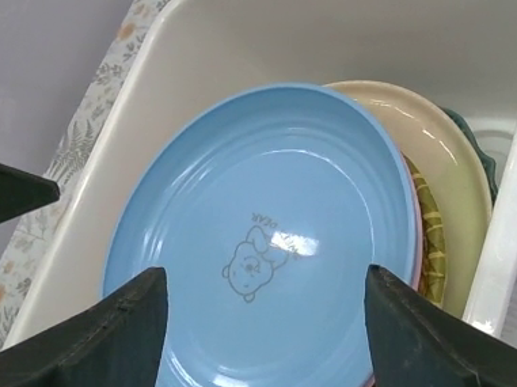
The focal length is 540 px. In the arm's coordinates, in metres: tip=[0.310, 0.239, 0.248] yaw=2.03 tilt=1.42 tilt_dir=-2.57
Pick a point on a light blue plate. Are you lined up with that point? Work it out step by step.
Light blue plate: pixel (257, 261)
Going straight down, the gripper lands at: (414, 360)
Error right in the picture ≈ -0.080 m
Error up in the picture ≈ 0.064 m
Picture right, in the arm's axes = (cos(yaw), sin(yaw)) = (cos(2.03), sin(2.03)) = (-0.443, 0.896)
Picture up, in the arm's axes = (-sin(yaw), cos(yaw)) = (-0.896, -0.443)
Move = error right × picture right + error up × picture up = -0.080 × (-0.443, 0.896) + 0.064 × (-0.896, -0.443) = (-0.022, -0.100) m
Goal = tip + move = (0.310, 0.239) + (-0.022, -0.100) = (0.288, 0.139) m
Length of the move = √((-0.022)² + (-0.100)²) = 0.102 m
Lined up (within 0.02 m)? 0.102 ≥ 0.02, so no
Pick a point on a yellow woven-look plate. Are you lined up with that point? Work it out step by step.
Yellow woven-look plate: pixel (434, 250)
Going straight down, the gripper lands at: (414, 360)
Error right in the picture ≈ 0.016 m
Error up in the picture ≈ 0.047 m
Picture right, in the arm's axes = (cos(yaw), sin(yaw)) = (cos(2.03), sin(2.03)) = (-0.443, 0.896)
Picture up, in the arm's axes = (-sin(yaw), cos(yaw)) = (-0.896, -0.443)
Move = error right × picture right + error up × picture up = 0.016 × (-0.443, 0.896) + 0.047 × (-0.896, -0.443) = (-0.049, -0.006) m
Goal = tip + move = (0.310, 0.239) + (-0.049, -0.006) = (0.261, 0.233) m
Length of the move = √((-0.049)² + (-0.006)²) = 0.049 m
Lined up (within 0.02 m)? 0.049 ≥ 0.02, so no
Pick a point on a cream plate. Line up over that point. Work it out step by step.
Cream plate: pixel (449, 163)
Going straight down, the gripper lands at: (414, 360)
Error right in the picture ≈ 0.025 m
Error up in the picture ≈ 0.103 m
Picture right, in the arm's axes = (cos(yaw), sin(yaw)) = (cos(2.03), sin(2.03)) = (-0.443, 0.896)
Picture up, in the arm's axes = (-sin(yaw), cos(yaw)) = (-0.896, -0.443)
Move = error right × picture right + error up × picture up = 0.025 × (-0.443, 0.896) + 0.103 × (-0.896, -0.443) = (-0.103, -0.023) m
Goal = tip + move = (0.310, 0.239) + (-0.103, -0.023) = (0.207, 0.216) m
Length of the move = √((-0.103)² + (-0.023)²) = 0.106 m
Lined up before the move (within 0.02 m)? 0.106 ≥ 0.02, so no
